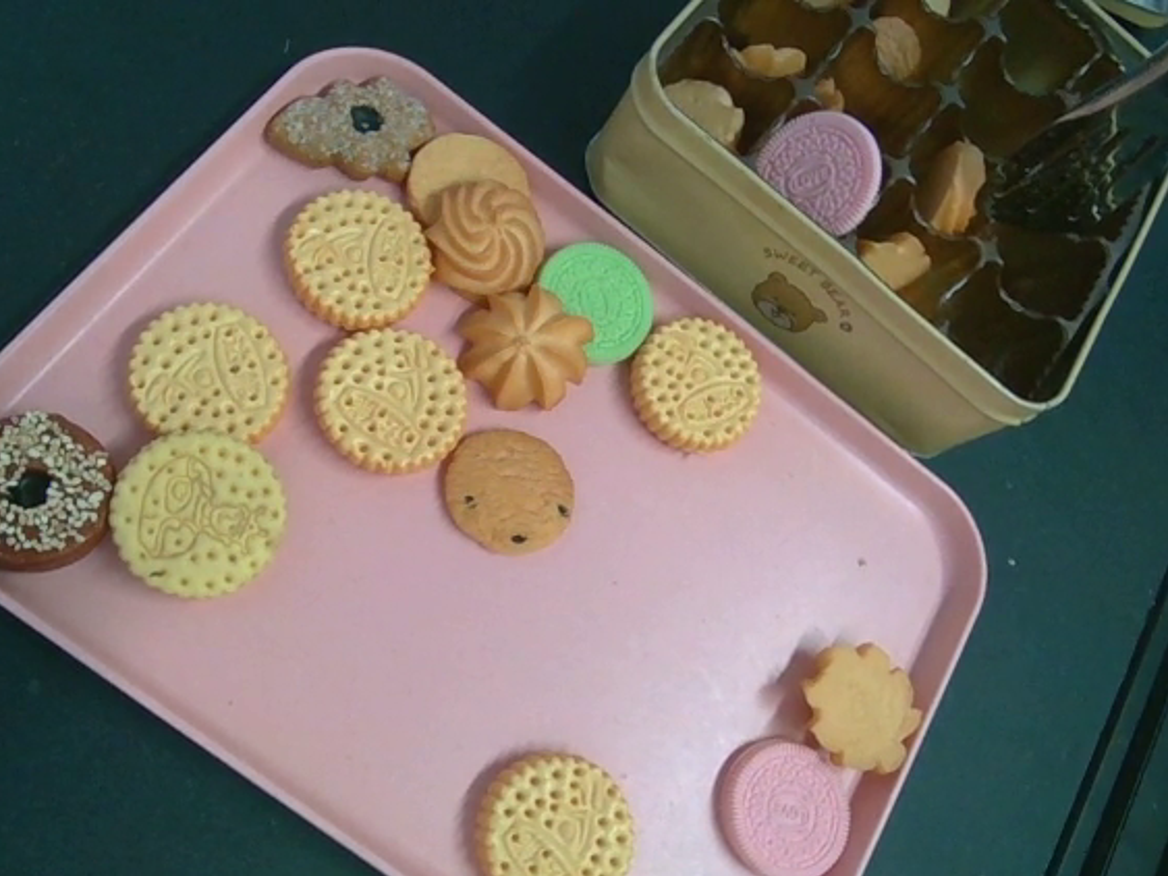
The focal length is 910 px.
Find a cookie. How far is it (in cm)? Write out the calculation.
Location: (391, 401)
Opposite edges: (314, 400), (465, 400)
Apparent size = 465 - 314 = 151 px
Actual size ≈ 4.7 cm
Depth = focal length × actual size / apparent size = 910 × 4.7 / 151 = 28.3 cm
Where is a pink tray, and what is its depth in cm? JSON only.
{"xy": [442, 688], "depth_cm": 27.8}
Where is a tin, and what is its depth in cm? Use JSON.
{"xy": [774, 281], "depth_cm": 31.4}
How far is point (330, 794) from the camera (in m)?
0.26
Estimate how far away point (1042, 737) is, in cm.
33.7
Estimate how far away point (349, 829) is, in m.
0.26
